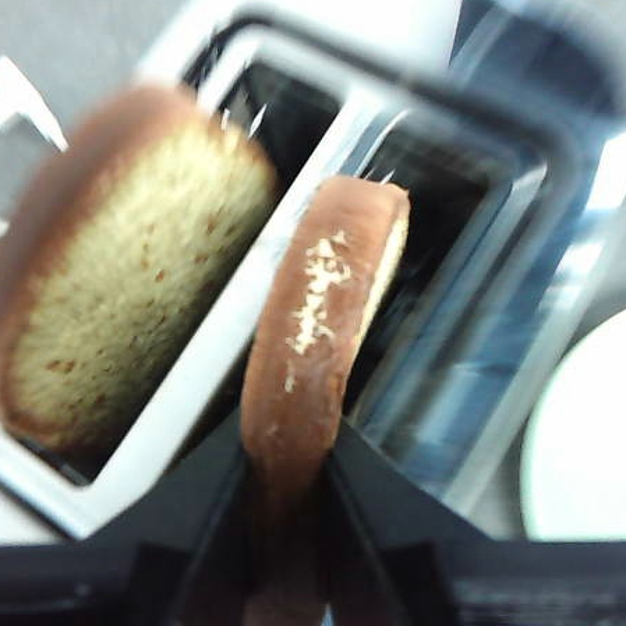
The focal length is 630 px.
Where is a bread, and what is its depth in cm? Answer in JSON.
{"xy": [130, 229], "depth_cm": 18.1}
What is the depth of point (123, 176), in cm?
17.0
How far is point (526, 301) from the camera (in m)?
0.18
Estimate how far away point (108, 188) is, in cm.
16.8
